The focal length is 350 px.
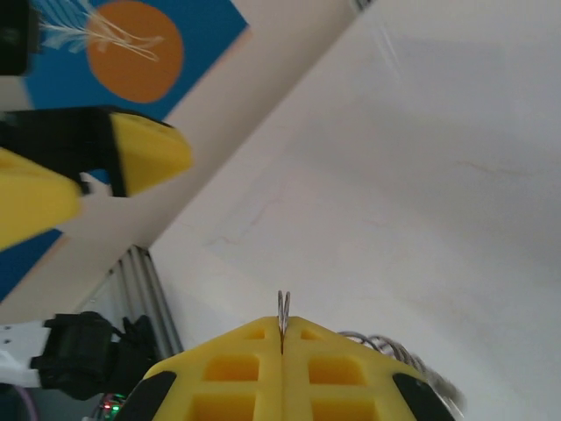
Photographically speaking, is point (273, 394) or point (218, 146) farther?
point (218, 146)

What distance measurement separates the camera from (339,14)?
74.3cm

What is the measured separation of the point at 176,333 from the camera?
0.509 metres

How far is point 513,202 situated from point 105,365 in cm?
48.5

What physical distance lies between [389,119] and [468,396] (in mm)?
349

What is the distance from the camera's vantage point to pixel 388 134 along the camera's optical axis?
0.468 metres

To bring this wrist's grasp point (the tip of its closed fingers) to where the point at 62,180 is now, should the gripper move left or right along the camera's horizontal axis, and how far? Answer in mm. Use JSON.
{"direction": "left", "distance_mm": 85}

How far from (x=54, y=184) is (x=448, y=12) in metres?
0.610

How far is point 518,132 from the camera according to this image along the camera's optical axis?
14.12 inches

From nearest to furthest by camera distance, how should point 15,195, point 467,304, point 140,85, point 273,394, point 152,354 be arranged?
point 273,394, point 15,195, point 467,304, point 152,354, point 140,85

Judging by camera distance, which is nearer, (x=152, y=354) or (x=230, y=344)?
(x=230, y=344)

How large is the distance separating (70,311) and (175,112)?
1.572 feet

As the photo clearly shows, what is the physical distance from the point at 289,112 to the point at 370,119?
0.193 m

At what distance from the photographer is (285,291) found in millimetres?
430

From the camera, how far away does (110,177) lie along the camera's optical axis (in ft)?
0.790

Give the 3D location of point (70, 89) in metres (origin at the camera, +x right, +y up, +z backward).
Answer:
(-0.343, 0.199, -0.562)

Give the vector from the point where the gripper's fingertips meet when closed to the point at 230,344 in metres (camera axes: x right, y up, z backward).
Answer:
(-0.012, 0.004, 0.019)

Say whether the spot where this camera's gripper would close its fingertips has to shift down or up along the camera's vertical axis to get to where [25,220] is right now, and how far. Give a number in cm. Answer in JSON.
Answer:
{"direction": "up", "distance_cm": 3.0}

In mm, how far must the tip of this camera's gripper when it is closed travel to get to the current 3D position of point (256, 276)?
385

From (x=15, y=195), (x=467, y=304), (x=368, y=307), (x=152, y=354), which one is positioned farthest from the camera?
(x=152, y=354)

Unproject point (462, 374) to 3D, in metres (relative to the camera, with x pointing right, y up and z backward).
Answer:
(0.149, -0.133, -0.276)

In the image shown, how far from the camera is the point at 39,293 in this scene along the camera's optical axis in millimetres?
684

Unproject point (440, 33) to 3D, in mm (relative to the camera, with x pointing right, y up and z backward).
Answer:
(245, 267, -516)

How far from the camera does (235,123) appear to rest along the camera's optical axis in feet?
2.398

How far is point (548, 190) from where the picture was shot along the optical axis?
1.025 ft

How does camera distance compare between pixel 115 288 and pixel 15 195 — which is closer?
pixel 15 195

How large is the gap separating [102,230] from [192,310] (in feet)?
1.003
